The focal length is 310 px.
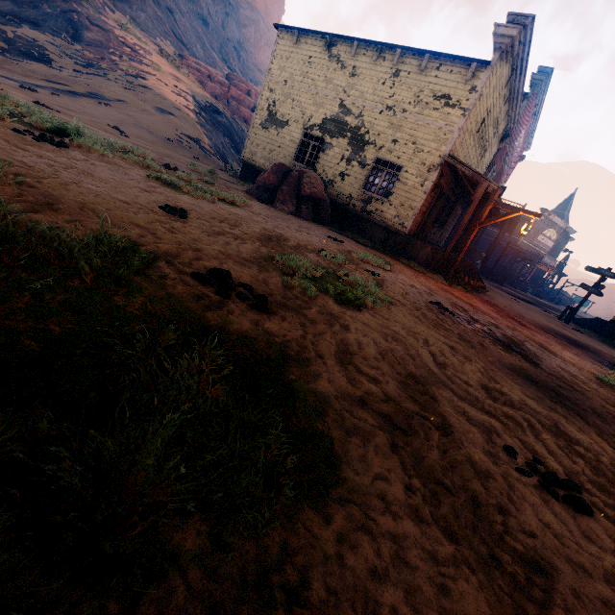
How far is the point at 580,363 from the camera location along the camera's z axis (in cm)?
747

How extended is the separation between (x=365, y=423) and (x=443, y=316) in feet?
15.5

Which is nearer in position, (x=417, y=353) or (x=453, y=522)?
(x=453, y=522)

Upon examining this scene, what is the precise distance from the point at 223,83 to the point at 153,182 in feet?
124

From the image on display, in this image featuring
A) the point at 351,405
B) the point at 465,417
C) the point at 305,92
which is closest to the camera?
the point at 351,405

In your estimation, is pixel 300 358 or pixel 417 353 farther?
pixel 417 353

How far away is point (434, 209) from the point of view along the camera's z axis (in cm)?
1462

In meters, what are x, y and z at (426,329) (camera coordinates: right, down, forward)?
(1.80, 0.33, 4.66)

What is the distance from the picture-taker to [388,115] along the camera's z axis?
12.6 m

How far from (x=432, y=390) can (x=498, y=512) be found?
1.10m

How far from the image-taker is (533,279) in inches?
1625

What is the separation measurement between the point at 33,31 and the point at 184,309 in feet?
109

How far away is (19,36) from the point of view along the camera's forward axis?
20.1 meters

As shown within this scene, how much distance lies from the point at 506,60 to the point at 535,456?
14239mm

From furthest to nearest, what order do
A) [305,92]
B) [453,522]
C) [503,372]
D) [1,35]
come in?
[1,35] > [305,92] > [503,372] > [453,522]

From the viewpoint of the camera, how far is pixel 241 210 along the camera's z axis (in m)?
7.95

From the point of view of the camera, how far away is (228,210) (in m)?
7.12

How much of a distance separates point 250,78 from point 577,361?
2857 inches

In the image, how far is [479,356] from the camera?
4414 millimetres

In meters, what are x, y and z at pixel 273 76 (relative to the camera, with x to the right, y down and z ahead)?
(-1.68, -11.38, 15.14)

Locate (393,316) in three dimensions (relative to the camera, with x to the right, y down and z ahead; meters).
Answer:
(1.29, 0.14, 4.62)

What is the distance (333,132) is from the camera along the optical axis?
13859mm

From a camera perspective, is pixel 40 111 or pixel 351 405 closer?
pixel 351 405
